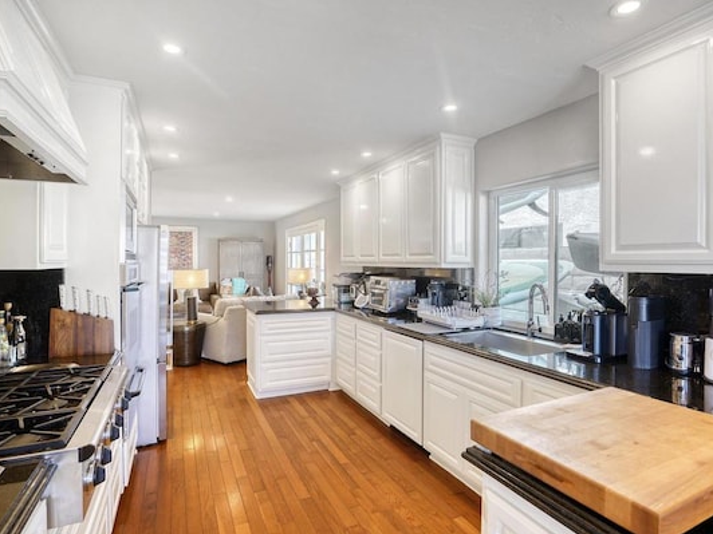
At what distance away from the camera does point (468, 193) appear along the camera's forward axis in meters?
3.31

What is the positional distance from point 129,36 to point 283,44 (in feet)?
2.23

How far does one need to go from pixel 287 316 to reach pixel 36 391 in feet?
8.38

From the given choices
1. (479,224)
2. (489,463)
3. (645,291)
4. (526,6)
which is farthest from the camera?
(479,224)

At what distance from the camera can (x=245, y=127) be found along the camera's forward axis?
3091mm

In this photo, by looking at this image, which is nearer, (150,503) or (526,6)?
(526,6)

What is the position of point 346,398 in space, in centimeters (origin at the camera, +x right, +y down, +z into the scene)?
(-10, 130, 402)

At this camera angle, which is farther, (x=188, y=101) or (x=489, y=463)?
(x=188, y=101)

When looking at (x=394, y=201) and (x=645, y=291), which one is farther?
(x=394, y=201)

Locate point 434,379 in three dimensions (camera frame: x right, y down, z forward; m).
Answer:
(0.51, 0.73, 2.61)

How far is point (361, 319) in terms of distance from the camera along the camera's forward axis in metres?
3.67

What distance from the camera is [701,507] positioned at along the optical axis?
715mm

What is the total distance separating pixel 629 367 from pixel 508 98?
1666 millimetres

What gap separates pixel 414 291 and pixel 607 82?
229 cm

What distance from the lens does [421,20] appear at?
1.68 metres

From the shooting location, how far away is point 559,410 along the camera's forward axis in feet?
3.65

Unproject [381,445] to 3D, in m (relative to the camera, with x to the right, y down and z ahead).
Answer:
(0.19, 1.31, 2.99)

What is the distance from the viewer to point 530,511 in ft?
2.97

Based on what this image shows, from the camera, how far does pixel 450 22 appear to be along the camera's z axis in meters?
1.68

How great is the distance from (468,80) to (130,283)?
235cm

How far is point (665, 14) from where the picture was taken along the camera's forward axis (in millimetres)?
1568

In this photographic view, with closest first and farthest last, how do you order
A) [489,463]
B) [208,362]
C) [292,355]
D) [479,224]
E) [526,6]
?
[489,463]
[526,6]
[479,224]
[292,355]
[208,362]

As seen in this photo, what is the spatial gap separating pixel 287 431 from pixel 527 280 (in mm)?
2202
